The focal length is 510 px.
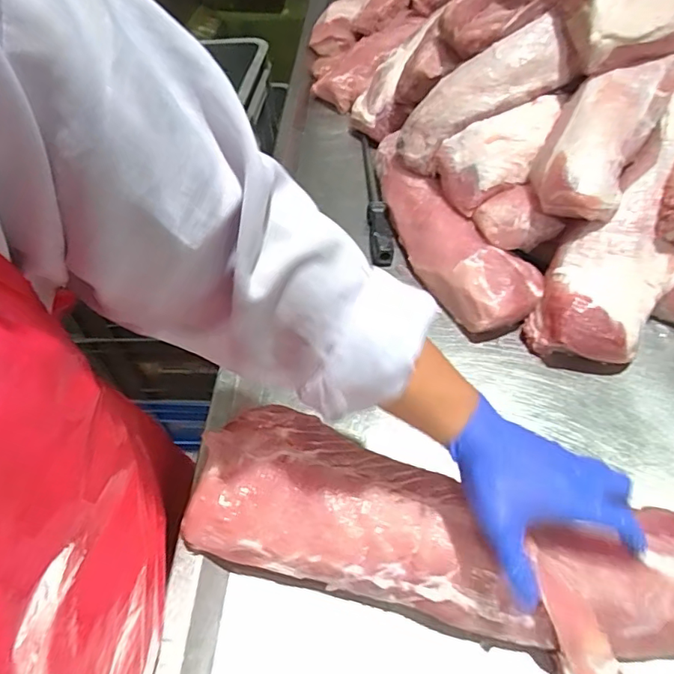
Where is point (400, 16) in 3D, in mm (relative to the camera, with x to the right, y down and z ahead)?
(155, -790, 1199)

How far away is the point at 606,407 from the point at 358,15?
3.734ft

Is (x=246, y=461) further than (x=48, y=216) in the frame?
Yes

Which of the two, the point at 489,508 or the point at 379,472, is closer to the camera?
the point at 489,508

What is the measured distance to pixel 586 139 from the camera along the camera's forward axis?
0.63 meters

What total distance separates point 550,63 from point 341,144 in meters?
0.41

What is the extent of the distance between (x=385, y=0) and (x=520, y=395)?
107.4cm

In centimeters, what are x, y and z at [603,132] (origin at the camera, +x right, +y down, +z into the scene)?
(33.6, -26.0, 63.0)

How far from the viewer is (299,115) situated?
3.462 feet

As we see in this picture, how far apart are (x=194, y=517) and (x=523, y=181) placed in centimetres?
59.2

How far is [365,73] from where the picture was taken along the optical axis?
1020mm

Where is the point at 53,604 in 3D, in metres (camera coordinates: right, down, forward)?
(-0.132, 0.123, 0.251)

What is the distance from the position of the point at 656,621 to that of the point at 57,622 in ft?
1.35

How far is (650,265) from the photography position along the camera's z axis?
61.4 cm

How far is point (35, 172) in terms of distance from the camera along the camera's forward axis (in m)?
0.21

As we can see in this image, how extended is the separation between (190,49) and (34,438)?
217 millimetres

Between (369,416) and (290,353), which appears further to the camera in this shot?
(369,416)

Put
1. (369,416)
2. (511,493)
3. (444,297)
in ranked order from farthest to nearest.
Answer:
(444,297) > (369,416) > (511,493)

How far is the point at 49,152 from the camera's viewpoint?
203 mm

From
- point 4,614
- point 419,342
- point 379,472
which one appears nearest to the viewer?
point 4,614

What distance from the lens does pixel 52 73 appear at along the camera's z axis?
0.18 m

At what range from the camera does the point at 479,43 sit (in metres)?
0.73

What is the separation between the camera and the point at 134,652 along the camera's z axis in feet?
1.13
